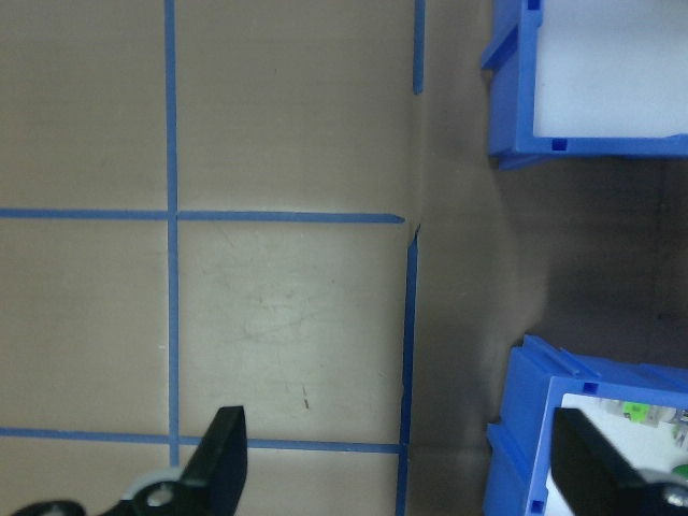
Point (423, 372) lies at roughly 50.4 centimeters from the camera.
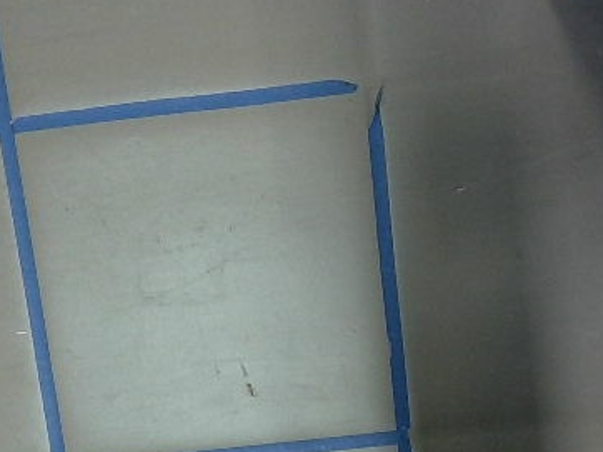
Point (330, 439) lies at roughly 52.4 centimeters from the camera.
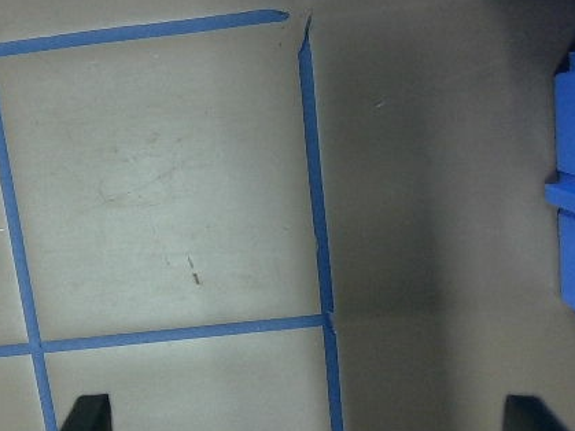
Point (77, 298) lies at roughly 50.6 centimeters from the camera.
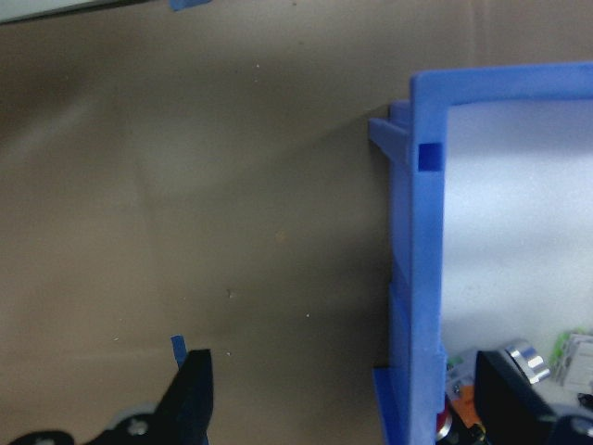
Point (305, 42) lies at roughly 26.1 centimeters from the camera.
